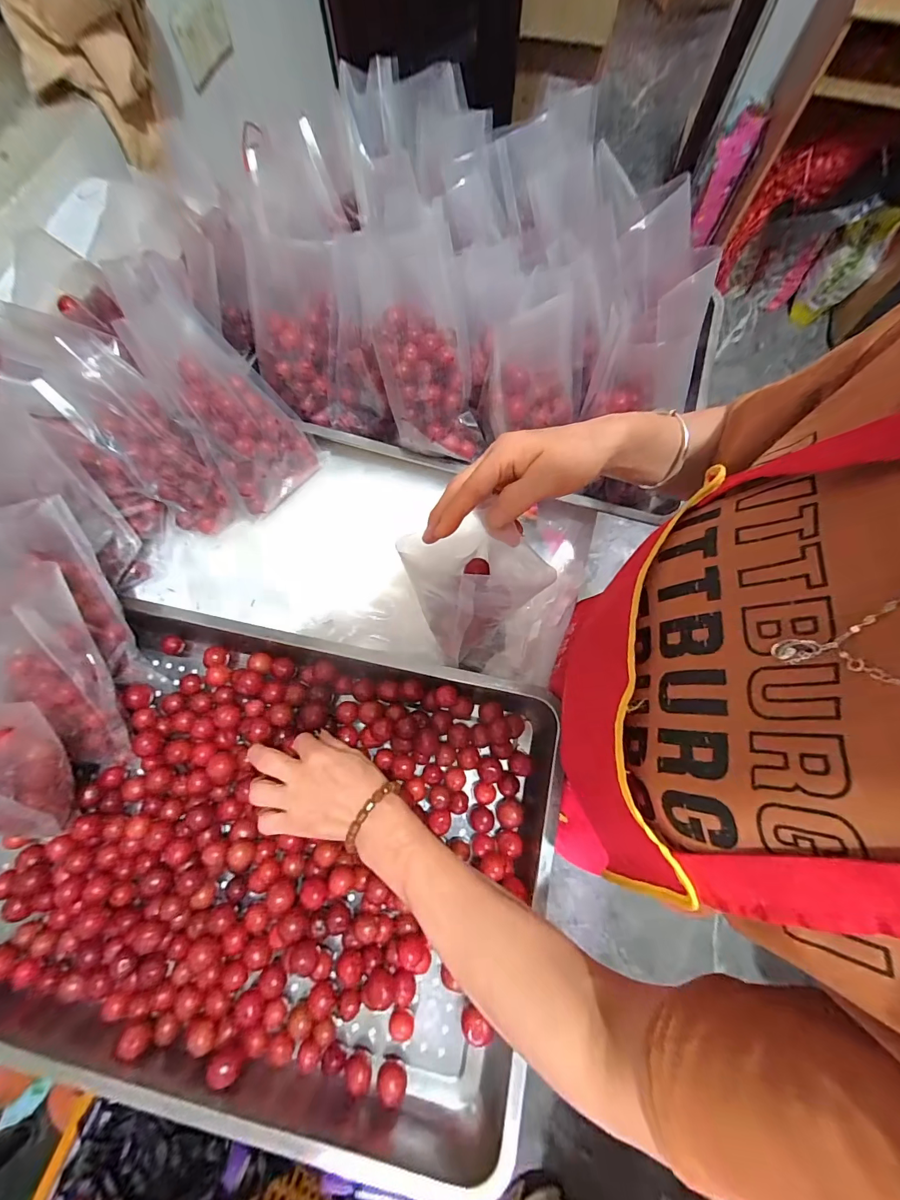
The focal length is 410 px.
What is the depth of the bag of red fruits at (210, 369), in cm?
46.0
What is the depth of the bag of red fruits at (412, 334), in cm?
43.6
